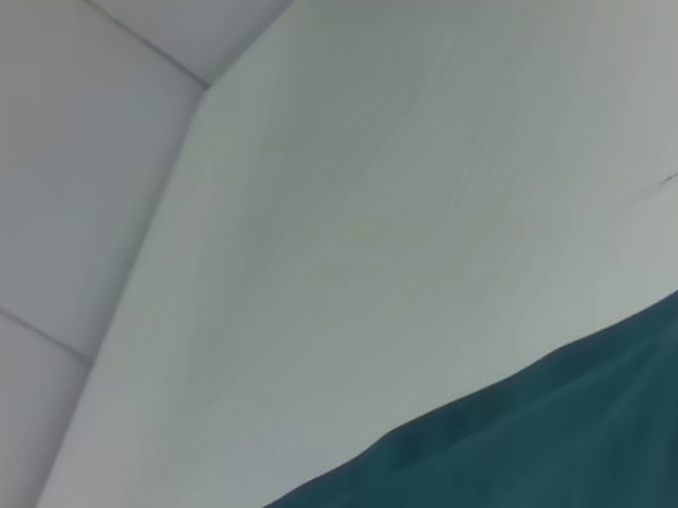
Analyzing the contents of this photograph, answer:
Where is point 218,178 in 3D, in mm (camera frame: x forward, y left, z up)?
(1065, 114, 72)

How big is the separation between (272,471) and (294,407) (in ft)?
0.141

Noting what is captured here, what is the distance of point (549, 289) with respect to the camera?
49.6 cm

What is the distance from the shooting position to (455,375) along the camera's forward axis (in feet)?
1.710

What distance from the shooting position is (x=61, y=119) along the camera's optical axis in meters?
1.175

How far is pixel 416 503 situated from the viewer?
1.571 feet

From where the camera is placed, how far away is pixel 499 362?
0.497 m

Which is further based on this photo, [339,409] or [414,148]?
[414,148]

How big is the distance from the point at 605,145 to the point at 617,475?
18.7 centimetres

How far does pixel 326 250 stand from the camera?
744 millimetres

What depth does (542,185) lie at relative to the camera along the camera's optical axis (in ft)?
1.817

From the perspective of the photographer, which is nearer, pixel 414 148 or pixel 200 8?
pixel 414 148

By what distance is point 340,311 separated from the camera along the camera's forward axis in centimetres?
67.1

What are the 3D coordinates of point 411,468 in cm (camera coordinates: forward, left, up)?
(50.2, -3.3, -9.7)

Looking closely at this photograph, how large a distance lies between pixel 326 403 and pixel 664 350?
0.249 meters

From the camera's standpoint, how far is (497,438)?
1.525ft

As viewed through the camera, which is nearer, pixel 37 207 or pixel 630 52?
pixel 630 52

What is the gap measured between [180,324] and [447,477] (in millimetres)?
492

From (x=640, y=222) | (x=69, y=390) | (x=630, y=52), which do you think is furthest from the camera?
(x=69, y=390)

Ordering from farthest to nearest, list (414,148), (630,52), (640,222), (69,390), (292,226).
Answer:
(69,390), (292,226), (414,148), (630,52), (640,222)

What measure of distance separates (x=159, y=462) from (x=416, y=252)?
0.278m

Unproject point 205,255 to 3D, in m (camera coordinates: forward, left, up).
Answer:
(0.973, 0.116, -0.002)

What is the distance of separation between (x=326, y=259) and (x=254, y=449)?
5.51 inches
